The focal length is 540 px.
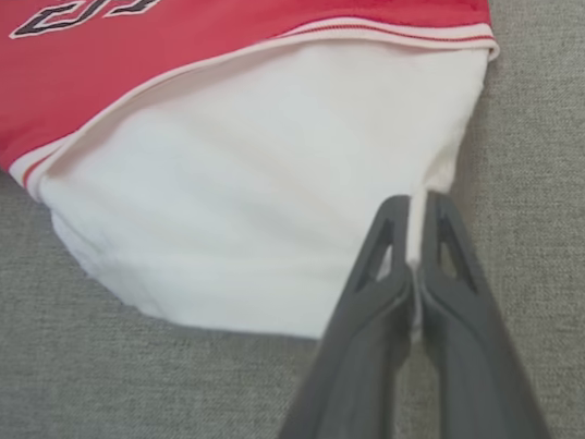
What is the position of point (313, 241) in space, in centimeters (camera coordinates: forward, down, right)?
(14.0, 0.5, 0.6)

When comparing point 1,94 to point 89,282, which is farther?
point 1,94

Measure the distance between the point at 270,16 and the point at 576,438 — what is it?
17.3cm

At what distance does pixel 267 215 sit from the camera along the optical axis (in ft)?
0.485

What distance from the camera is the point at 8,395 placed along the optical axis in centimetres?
16.5

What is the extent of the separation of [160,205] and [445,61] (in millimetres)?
99

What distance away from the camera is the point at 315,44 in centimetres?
18.2

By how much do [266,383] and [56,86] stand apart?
0.480 feet

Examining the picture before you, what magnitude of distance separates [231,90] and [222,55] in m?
0.021

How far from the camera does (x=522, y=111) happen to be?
0.541ft

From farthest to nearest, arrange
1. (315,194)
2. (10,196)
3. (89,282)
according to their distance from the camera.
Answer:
(10,196), (89,282), (315,194)

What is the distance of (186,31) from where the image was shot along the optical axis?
0.221 meters

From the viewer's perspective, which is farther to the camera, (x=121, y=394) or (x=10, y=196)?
(x=10, y=196)

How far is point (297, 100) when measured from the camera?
168 mm

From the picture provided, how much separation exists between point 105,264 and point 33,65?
0.405ft

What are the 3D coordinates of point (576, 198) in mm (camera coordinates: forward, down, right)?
(142, -6, 83)

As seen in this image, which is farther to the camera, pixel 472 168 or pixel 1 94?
pixel 1 94

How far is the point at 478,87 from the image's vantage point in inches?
6.26

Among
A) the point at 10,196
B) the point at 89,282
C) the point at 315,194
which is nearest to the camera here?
the point at 315,194

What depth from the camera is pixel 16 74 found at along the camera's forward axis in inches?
9.52

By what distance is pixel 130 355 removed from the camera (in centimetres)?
15.9

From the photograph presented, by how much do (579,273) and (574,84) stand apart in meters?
0.073

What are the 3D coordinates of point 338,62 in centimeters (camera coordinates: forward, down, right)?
(17.5, -5.2, 1.5)
